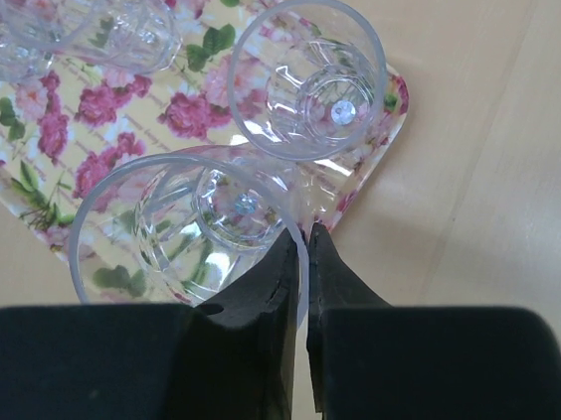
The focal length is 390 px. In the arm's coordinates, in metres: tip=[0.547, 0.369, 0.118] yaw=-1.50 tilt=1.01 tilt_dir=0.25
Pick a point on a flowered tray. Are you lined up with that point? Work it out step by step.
Flowered tray: at (76, 122)
Going straight down, the gripper lands at: (348, 232)
Error right in the picture ≈ -0.188 m
Error up in the picture ≈ 0.076 m
Picture right, in the arm's axes = (cos(yaw), sin(yaw)) = (cos(-1.50), sin(-1.50)) = (0.071, -0.997)
Picture up, in the arm's axes = (-sin(yaw), cos(yaw)) = (0.997, 0.071)
Move = error right × picture right + error up × picture up = -0.188 × (0.071, -0.997) + 0.076 × (0.997, 0.071) = (0.062, 0.193) m
New position = tip + move = (0.547, 0.369) + (0.062, 0.193) = (0.609, 0.562) m
Distance to move = √(0.062² + 0.193²) = 0.203 m
Lined up (within 0.02 m)? 0.203 ≥ 0.02, so no
